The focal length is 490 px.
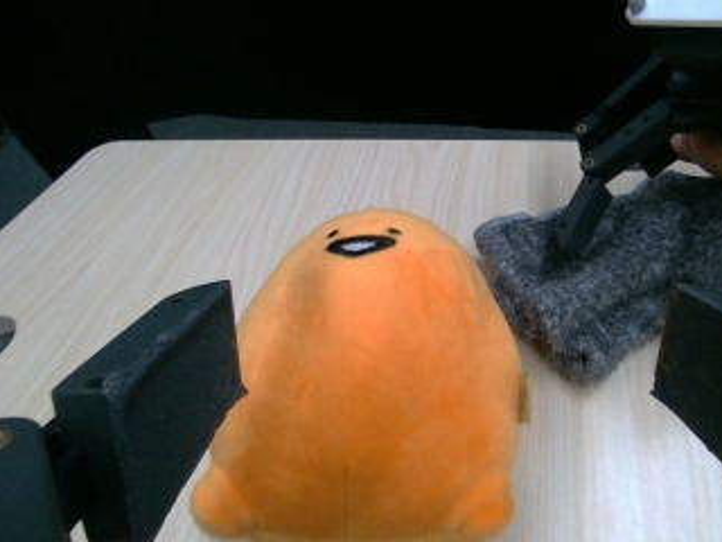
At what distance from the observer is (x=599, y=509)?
20.2 centimetres

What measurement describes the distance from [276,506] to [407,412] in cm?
5.3

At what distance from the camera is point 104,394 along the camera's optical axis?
0.208ft

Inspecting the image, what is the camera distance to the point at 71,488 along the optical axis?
6.3 cm

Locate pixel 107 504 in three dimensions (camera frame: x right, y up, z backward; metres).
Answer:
(-0.033, -0.031, -0.067)

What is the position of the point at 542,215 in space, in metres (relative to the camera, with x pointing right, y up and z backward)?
(0.116, 0.035, -0.302)

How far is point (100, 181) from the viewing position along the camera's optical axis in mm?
475

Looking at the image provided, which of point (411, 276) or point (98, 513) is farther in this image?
point (411, 276)

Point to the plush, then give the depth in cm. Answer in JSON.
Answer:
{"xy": [371, 373], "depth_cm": 15.7}

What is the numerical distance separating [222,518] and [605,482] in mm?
161

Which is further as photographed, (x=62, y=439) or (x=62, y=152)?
(x=62, y=152)

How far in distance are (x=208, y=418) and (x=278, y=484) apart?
82mm

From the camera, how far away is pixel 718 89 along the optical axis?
203mm

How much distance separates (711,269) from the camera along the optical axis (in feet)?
0.80

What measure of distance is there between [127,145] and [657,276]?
0.49 meters

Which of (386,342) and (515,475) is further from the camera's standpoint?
(515,475)

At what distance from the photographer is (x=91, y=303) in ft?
1.17

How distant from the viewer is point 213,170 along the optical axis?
45.1 cm
